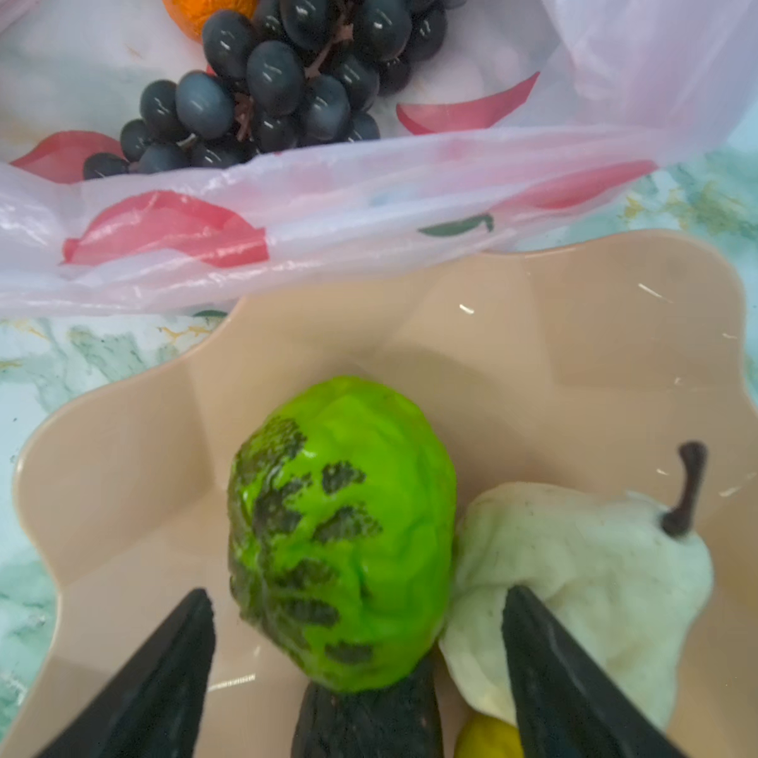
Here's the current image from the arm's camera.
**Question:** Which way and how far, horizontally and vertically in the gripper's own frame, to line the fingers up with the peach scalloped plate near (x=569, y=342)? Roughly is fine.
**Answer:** 7 cm right, 3 cm up

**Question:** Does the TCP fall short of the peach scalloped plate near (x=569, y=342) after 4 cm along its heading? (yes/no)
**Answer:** yes

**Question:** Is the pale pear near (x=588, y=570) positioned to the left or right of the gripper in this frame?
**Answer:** right

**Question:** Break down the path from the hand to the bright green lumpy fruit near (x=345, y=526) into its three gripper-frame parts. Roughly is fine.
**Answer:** 0 cm left, 2 cm up, 1 cm forward

